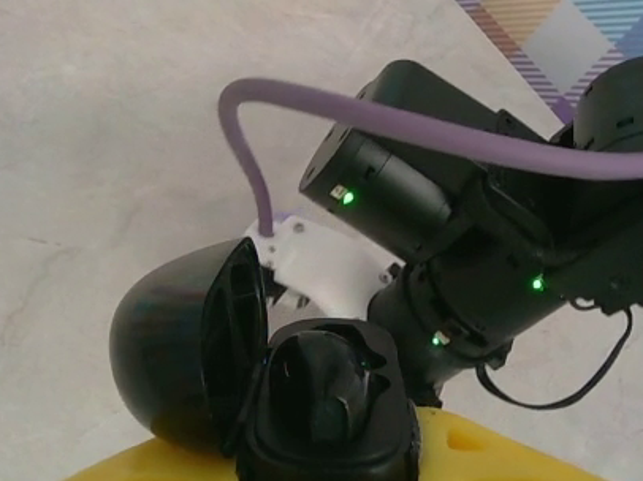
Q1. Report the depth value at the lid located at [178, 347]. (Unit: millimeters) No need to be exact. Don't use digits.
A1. Sixty-eight millimetres

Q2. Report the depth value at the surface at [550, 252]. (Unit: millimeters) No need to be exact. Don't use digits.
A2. Two hundred twenty-seven millimetres

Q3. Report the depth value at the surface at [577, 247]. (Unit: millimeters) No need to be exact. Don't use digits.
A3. Two hundred seventeen millimetres

